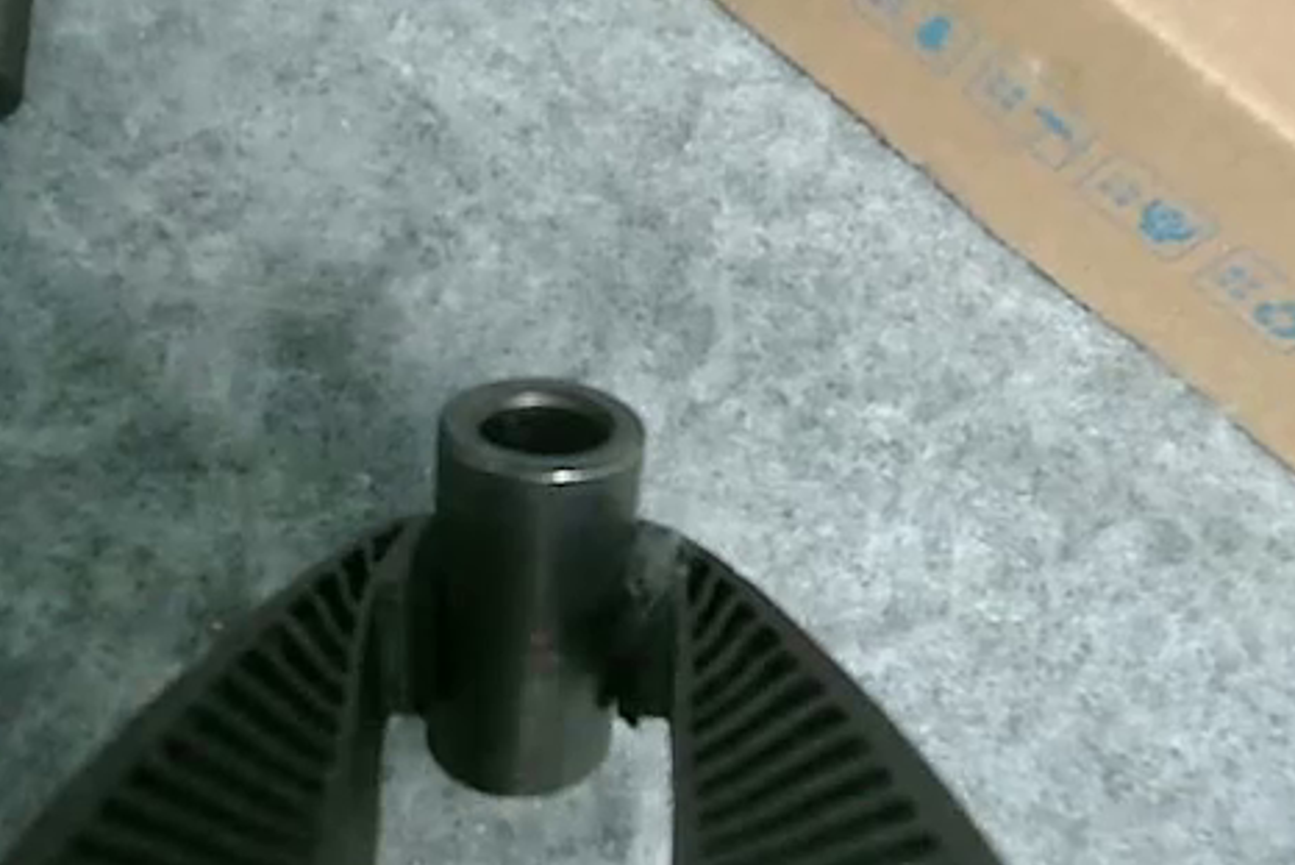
the black sleeve_width - 20 mm
the black sleeve longest dimension - 40 mm
